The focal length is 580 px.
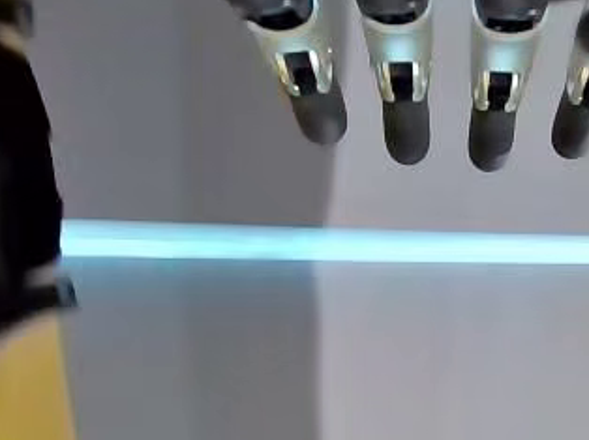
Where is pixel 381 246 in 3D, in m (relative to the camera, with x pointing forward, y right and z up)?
(0.908, 0.131, -0.038)

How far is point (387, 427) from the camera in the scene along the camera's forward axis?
96.8 centimetres

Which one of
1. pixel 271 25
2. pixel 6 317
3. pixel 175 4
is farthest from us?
pixel 175 4

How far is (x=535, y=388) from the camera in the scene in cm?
100.3

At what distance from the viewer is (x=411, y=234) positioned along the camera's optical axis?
2.995 ft

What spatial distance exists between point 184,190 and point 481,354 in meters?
0.542

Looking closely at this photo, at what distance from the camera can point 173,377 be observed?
0.894 metres

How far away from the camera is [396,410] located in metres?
0.964

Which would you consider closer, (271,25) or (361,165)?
(271,25)

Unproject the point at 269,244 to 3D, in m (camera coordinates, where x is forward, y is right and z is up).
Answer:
(0.883, -0.035, -0.037)

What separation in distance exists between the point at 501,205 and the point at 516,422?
42.0 cm

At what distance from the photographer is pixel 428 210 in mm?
909

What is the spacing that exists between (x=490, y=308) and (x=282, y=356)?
1.181 feet

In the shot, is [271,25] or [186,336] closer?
[271,25]

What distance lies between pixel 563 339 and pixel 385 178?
45.7cm

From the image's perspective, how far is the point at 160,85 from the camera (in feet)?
2.728

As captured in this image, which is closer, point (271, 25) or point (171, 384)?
point (271, 25)

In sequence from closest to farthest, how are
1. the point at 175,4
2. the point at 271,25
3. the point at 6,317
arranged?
1. the point at 271,25
2. the point at 6,317
3. the point at 175,4

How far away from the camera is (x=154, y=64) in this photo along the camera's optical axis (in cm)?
82.7

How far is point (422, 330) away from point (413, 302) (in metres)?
0.054

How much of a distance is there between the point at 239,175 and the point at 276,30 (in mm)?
702

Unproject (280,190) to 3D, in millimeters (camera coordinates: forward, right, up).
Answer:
(872, -17, 39)

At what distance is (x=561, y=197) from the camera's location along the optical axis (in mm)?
941
